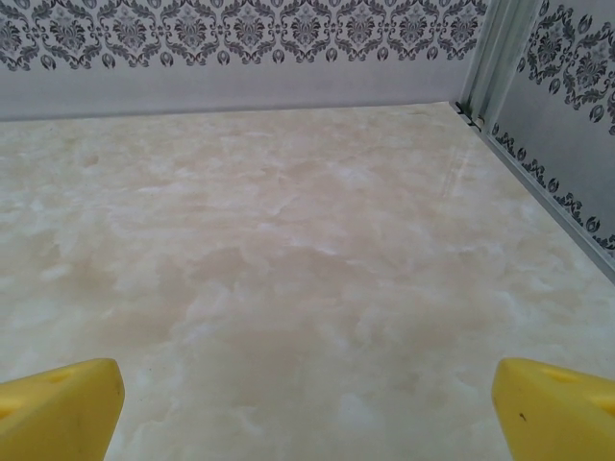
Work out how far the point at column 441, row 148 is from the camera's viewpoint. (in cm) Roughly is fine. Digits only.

36

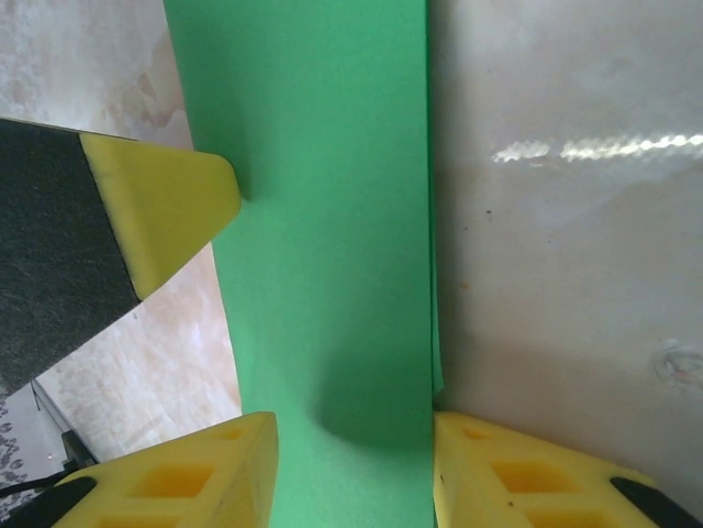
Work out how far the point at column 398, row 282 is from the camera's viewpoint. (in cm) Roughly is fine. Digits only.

9

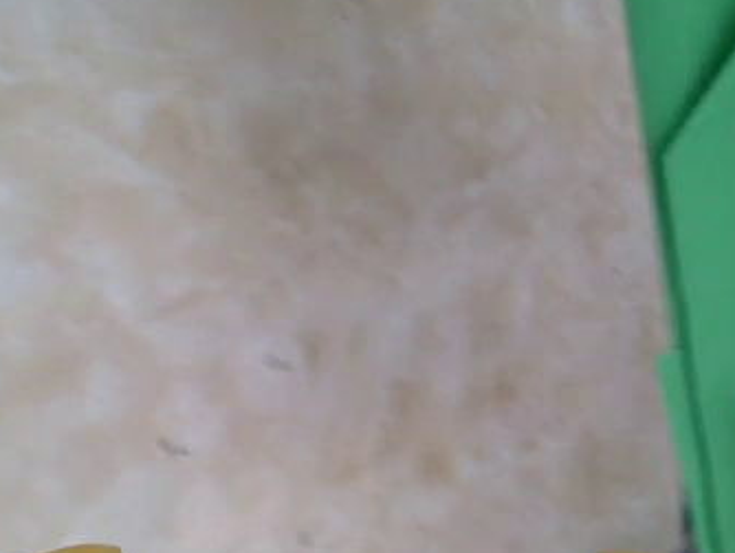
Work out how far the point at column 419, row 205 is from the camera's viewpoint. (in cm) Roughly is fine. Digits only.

38

